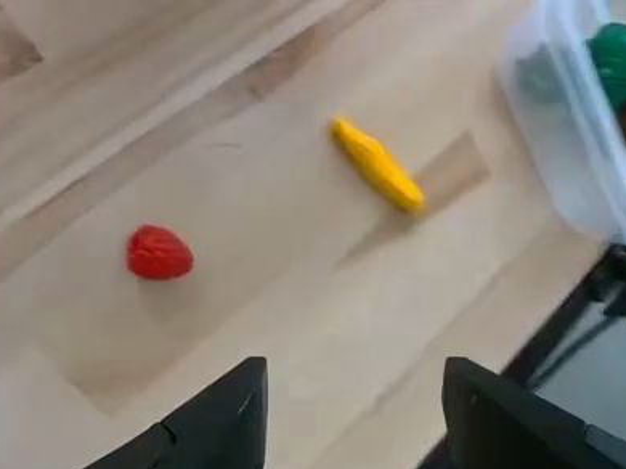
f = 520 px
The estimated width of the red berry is 2.6 cm.
